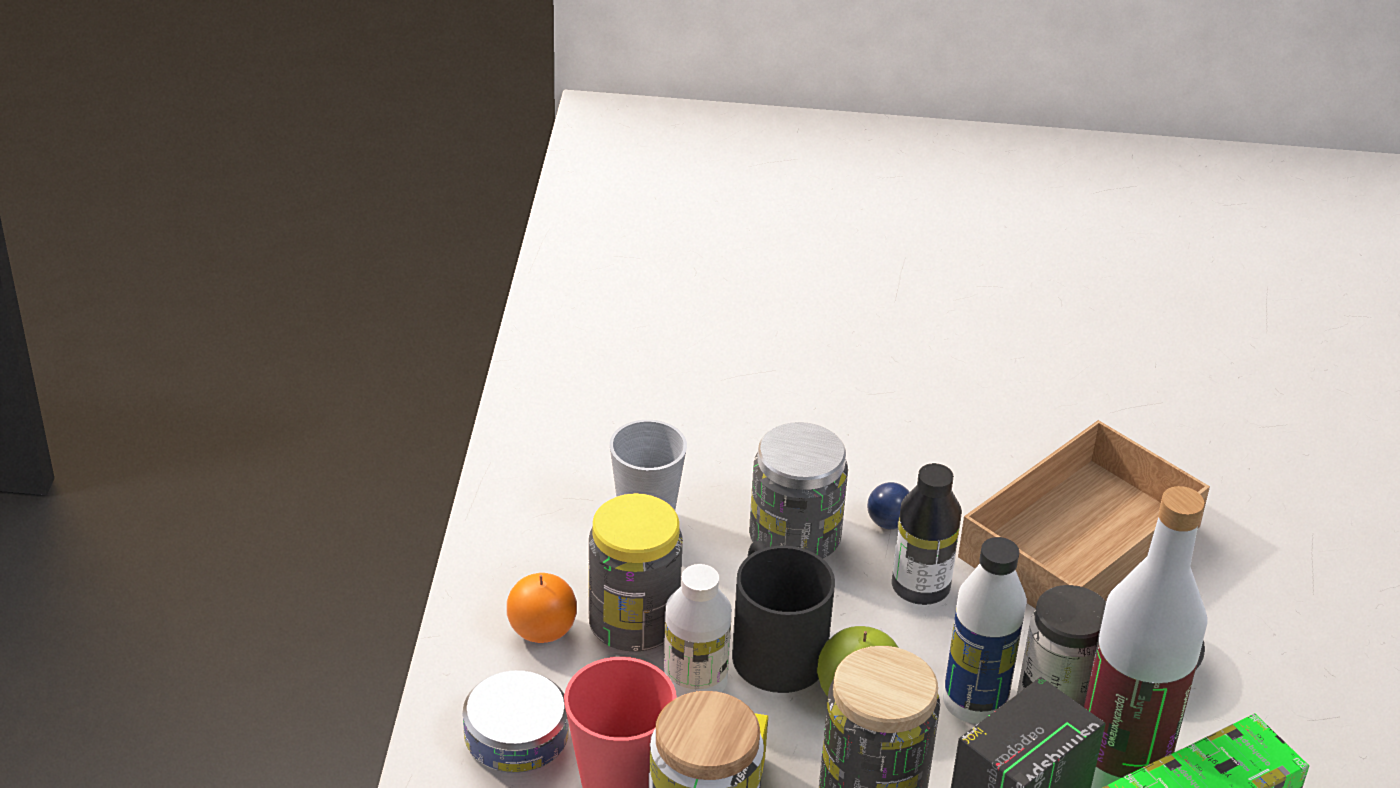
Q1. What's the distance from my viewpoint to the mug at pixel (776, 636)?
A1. About 1.78 m.

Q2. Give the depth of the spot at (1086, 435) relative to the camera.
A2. About 2.02 m.

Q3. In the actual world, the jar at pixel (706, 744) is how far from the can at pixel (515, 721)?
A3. About 0.21 m.

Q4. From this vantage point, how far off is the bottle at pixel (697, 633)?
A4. About 1.76 m.

